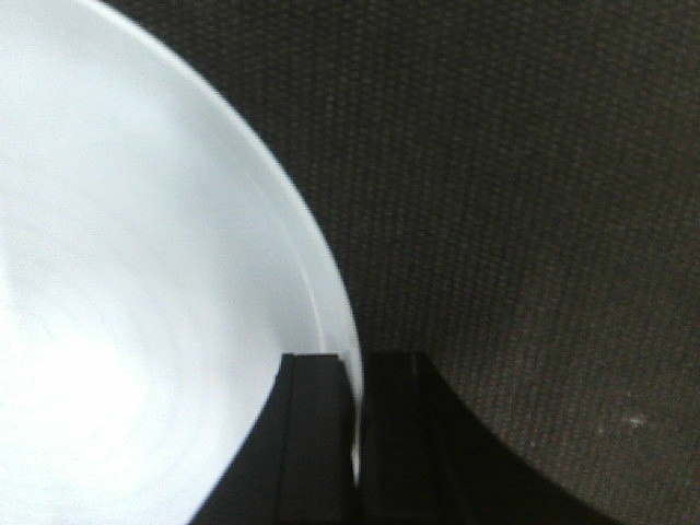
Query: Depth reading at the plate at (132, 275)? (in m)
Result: 0.114 metres.
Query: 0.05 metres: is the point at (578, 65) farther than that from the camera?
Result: Yes.
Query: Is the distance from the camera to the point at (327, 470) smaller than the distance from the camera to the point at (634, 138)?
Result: Yes.
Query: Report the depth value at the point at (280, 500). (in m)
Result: 0.070 metres.
